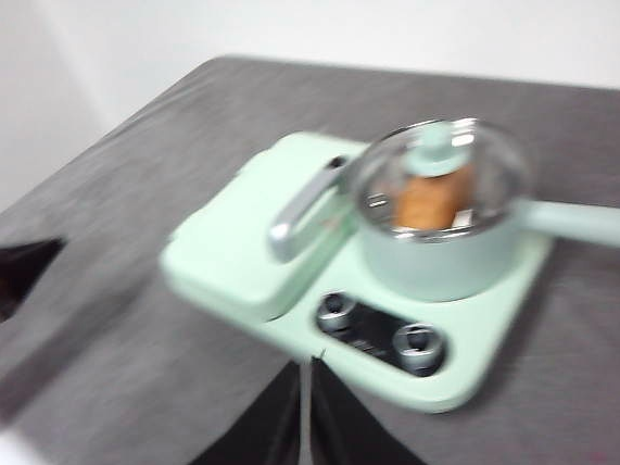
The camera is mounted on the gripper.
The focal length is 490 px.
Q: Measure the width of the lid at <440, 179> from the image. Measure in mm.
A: 102
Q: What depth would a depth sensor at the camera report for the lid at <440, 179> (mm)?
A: 430
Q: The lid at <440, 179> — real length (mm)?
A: 149
